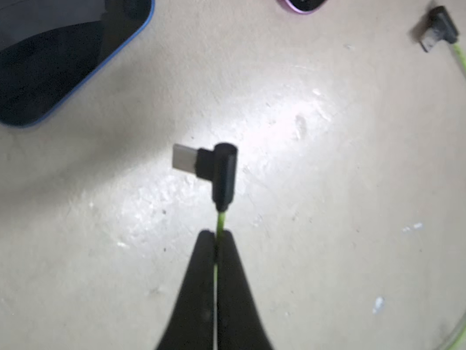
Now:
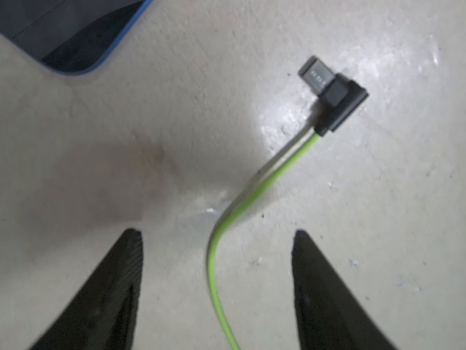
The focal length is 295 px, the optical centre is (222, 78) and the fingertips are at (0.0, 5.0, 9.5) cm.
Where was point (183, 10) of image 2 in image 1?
[115, 84]
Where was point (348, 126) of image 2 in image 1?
[236, 179]
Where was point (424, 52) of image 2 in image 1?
[291, 129]
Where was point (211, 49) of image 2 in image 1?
[133, 115]
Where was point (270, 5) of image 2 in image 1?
[181, 87]
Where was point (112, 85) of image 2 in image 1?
[49, 135]
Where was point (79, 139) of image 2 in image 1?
[12, 177]
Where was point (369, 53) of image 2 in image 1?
[252, 127]
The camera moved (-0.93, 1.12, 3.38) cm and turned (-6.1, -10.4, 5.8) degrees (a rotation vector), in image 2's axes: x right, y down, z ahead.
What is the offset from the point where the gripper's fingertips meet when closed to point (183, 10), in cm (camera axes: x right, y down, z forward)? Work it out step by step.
Match in image 1: (115, 84)
Lens distortion: small, but non-square pixels can throw off triangulation
Depth ≈ 8.6 cm
Right of the camera = (x − centre x) × depth / focal length = (183 − 222) × 8.6 / 295 = -1.1 cm
Down from the camera = (y − centre y) × depth / focal length = (10 − 78) × 8.6 / 295 = -2.0 cm
From the fingertips = (right, down, depth) − fingertips = (-1.1, -2.0, 8.6) − (0.0, 5.0, 9.5) = (-1.1, -7.0, -0.9) cm
If I closed now, would that point be between the fingertips? no
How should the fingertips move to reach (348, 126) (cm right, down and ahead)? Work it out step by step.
Match in image 1: (236, 179)
Lens distortion: small
Without the rotation = (236, 179) rotated by (6.1, 10.4, -5.8) degrees = (298, 143)
Parallax in x = 298 − 348 = -50 px
Pixels from centre = 298 − 222 = 76 px
Depth = (focal length × move right − pixels from centre × move ahead) / parallax = (295 × (-0.93) − 76 × 3.38) / (-50) = (-274.35 − 256.88) / (-50) = -531.23 / (-50) = 10.6 cm
Right of the camera = (x − centre x) × depth / focal length = (348 − 222) × 10.6 / 295 = 4.5 cm
Down from the camera = (y − centre y) × depth / focal length = (126 − 78) × 10.6 / 295 = 1.7 cm
From the fingertips = (right, down, depth) − fingertips = (4.5, 1.7, 10.6) − (0.0, 5.0, 9.5) = (4.5, -3.3, 1.1) cm
If I closed now, would that point be between the fingertips? no
